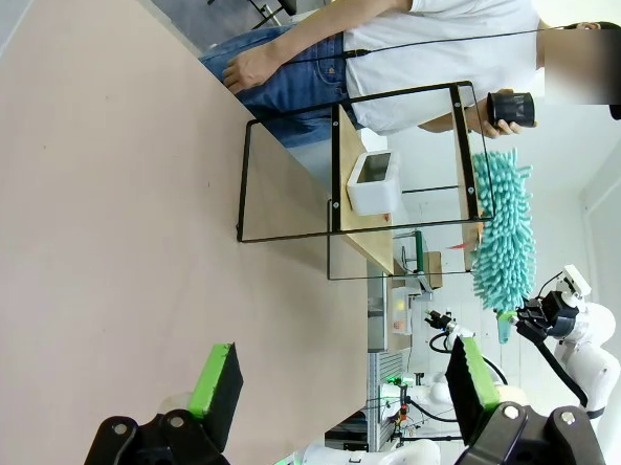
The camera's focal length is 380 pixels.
The shelf at (351, 224) and point (108, 44) differ in depth, and the closer of them is point (108, 44).
In this image, the depth of point (564, 169) is roughly 273.6 cm.
Seen from the camera, point (382, 250) lies at a depth of 73.3 cm.
Point (67, 282) appears at a camera distance of 28.2 cm.
